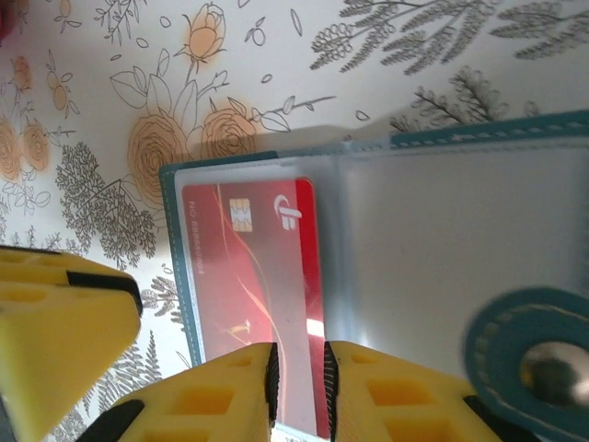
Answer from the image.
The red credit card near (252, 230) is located 43 mm from the end effector's fingertips.
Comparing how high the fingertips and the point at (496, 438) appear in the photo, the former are higher.
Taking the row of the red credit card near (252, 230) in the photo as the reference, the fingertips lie below it.
